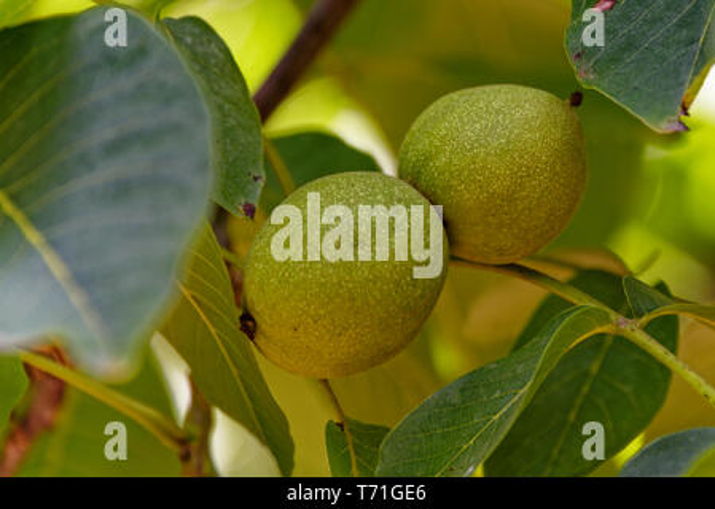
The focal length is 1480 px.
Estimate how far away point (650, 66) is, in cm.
28.7
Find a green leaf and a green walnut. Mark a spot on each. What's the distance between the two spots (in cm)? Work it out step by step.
Green leaf: pixel (223, 350), depth ≈ 31.2 cm
Green walnut: pixel (344, 274), depth ≈ 29.2 cm
Offset in the image plane ≈ 3.1 cm
Depth offset = 31.2 − 29.2 = 2.0 cm
Distance = √(offset in the image plane² + depth offset²) = √(3.1² + 2.0²) = 3.7 cm
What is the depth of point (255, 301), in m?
0.300
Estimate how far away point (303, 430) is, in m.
0.448
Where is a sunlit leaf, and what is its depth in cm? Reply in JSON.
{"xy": [481, 404], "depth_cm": 28.7}
